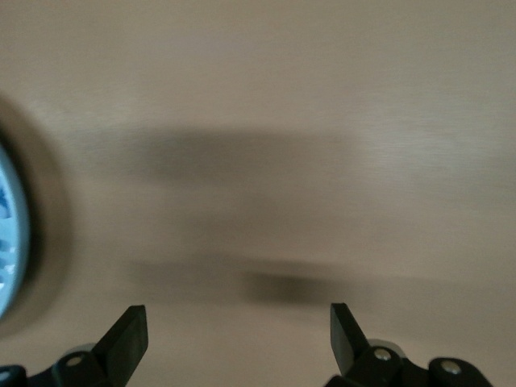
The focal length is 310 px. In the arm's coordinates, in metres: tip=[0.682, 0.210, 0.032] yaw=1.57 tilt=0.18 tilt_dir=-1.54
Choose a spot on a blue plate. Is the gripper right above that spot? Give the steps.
Blue plate: pixel (14, 225)
Going straight down, the gripper lands at: (250, 284)
Gap right in the picture ≈ -0.146 m
Gap up in the picture ≈ 0.039 m
Picture right, in the arm's axes = (cos(yaw), sin(yaw)) = (cos(1.57), sin(1.57)) = (0.001, 1.000)
Picture up, in the arm's axes = (-sin(yaw), cos(yaw)) = (-1.000, 0.001)
Move = gap right × picture right + gap up × picture up = -0.146 × (0.001, 1.000) + 0.039 × (-1.000, 0.001) = (-0.039, -0.146) m
Target = tip + move = (0.682, 0.210) + (-0.039, -0.146) = (0.643, 0.064) m
Distance to move = √((-0.039)² + (-0.146)²) = 0.151 m
Lined up (within 0.02 m)? 0.151 ≥ 0.02, so no
